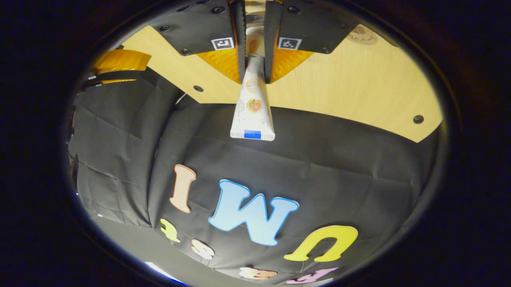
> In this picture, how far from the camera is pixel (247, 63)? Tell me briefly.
Somewhere near 99 mm.
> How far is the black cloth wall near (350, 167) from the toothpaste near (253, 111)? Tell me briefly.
Roughly 556 mm.
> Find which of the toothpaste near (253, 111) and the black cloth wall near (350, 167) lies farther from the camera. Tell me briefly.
The black cloth wall is farther.
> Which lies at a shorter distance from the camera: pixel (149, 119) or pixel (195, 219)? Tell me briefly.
Pixel (195, 219) is closer.
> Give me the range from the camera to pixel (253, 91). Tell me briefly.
It's about 97 mm away.
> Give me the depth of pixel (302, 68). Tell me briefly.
Close to 257 mm.
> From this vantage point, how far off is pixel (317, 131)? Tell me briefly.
That's 532 mm.
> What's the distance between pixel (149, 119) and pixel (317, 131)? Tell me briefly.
About 1188 mm, straight-line.
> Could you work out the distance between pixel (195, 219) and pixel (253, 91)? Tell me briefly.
About 843 mm apart.
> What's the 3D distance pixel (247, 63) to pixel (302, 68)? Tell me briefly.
About 237 mm apart.
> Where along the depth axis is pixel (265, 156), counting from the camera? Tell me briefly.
Its depth is about 585 mm.
